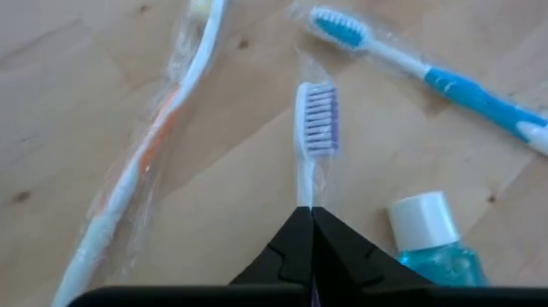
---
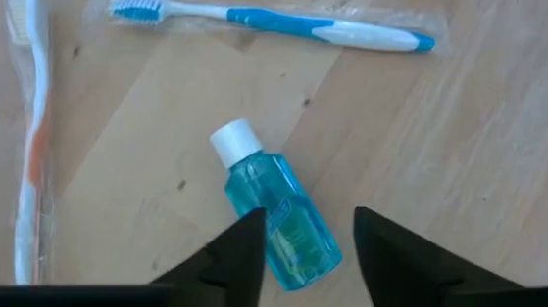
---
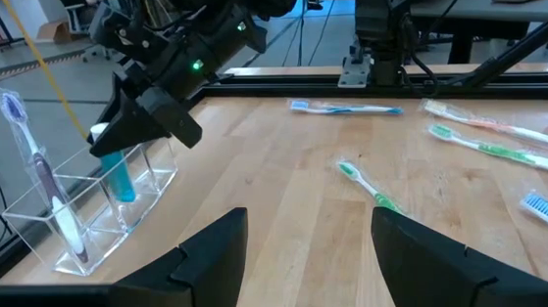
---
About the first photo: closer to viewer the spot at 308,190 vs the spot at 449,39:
The spot at 308,190.
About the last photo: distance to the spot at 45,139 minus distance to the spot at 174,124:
92 inches.
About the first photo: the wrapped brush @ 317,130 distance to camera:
5 inches.
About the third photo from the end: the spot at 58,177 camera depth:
5 inches.
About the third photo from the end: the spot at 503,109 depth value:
6 inches.
